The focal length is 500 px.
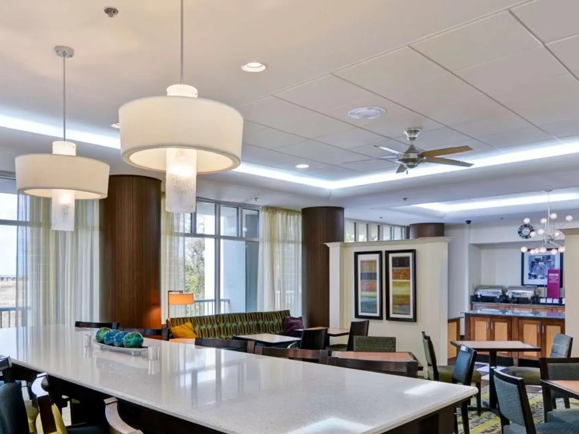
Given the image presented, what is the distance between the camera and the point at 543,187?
766 centimetres

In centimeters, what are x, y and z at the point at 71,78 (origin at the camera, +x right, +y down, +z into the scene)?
(-172, -108, 392)

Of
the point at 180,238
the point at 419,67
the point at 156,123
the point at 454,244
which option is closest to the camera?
the point at 156,123

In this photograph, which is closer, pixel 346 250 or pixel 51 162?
pixel 51 162

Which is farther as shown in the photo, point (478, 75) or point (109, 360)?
point (478, 75)

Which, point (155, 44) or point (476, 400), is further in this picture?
point (476, 400)

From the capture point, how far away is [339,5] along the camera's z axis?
3024 mm

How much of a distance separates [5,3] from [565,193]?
9452 mm

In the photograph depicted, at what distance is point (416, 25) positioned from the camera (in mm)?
3268

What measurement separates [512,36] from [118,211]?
16.5 feet

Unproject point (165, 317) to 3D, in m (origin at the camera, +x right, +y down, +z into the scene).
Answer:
(-1.99, 1.60, 7.77)

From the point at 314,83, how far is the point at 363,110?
80cm

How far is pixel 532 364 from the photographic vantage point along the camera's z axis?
24.2ft

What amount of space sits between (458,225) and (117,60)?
11.3 m

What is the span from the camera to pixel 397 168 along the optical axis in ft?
23.3

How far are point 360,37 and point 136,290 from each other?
463 cm

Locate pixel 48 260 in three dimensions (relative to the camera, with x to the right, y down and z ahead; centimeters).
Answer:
(-305, 56, 610)

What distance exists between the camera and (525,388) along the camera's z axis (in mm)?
3320

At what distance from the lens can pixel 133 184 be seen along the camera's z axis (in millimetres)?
6721

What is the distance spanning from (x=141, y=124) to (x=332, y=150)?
14.0 feet

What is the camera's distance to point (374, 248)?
7515 millimetres

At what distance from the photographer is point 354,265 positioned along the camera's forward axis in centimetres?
779

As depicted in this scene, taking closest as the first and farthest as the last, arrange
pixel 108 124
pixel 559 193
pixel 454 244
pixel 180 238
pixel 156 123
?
pixel 156 123
pixel 108 124
pixel 180 238
pixel 559 193
pixel 454 244
